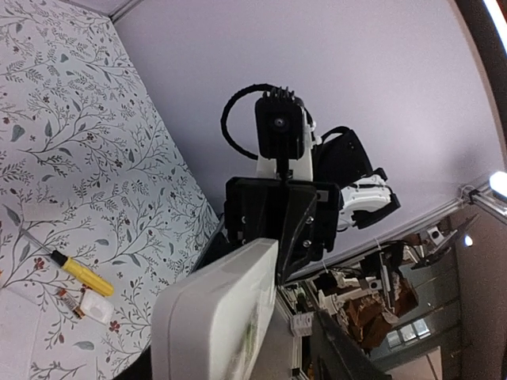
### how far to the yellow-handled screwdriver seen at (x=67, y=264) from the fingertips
The fingertips are 28.4 centimeters from the yellow-handled screwdriver seen at (x=67, y=264).

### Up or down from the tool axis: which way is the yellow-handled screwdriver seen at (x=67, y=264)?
In the gripper frame, the vertical direction toward the yellow-handled screwdriver seen at (x=67, y=264) is down.

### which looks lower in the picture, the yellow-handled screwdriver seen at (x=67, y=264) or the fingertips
The fingertips are lower in the picture.

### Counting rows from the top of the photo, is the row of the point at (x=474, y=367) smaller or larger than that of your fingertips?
The row number is larger for the point at (x=474, y=367).

